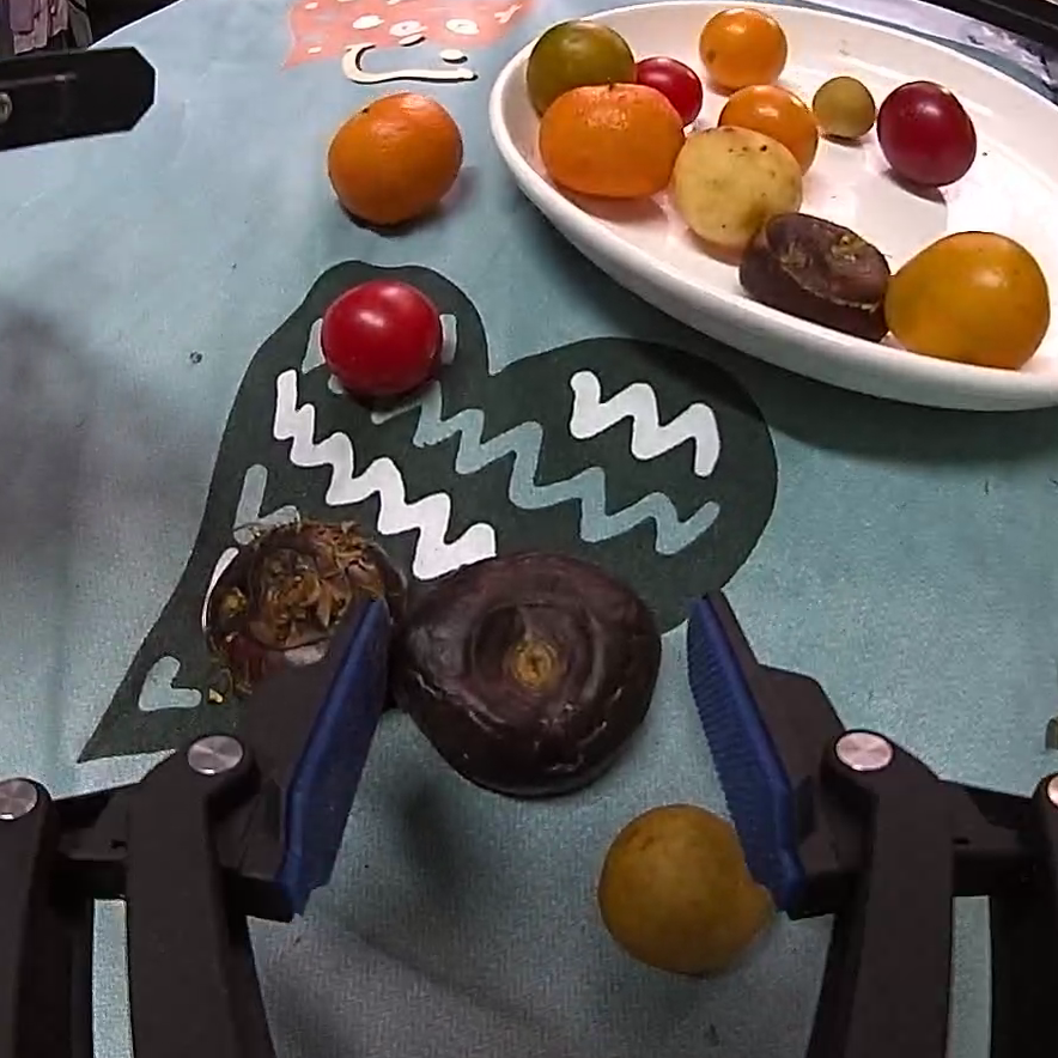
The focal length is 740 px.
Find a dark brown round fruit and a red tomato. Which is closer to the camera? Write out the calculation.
Dark brown round fruit: pixel (527, 669), depth ~ 11.9 cm
Red tomato: pixel (381, 336), depth ~ 17.4 cm
Depths: 11.9 < 17.4
Closer: dark brown round fruit
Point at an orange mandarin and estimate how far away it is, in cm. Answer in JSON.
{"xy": [395, 157], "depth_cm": 21.6}
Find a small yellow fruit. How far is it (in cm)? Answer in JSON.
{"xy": [680, 891], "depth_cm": 9.2}
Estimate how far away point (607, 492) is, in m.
0.166
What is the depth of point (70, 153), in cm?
30.0
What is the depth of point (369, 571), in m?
0.134
